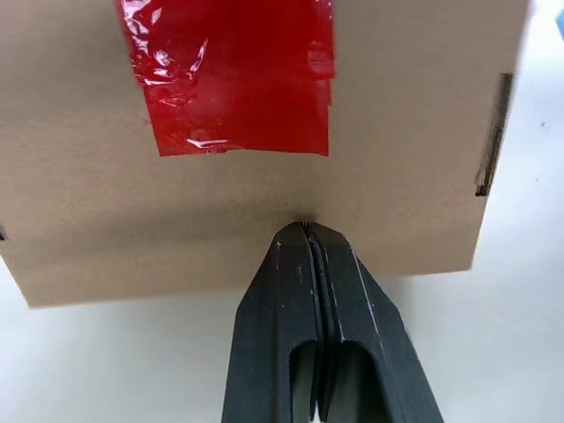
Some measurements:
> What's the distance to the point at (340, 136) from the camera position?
About 8.2 centimetres.
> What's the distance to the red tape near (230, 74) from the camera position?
About 7.0 centimetres.
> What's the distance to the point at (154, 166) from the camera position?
About 8.2 centimetres.
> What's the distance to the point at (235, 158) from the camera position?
About 8.2 centimetres.
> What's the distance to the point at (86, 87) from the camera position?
About 7.3 centimetres.
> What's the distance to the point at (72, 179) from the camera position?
About 8.3 centimetres.
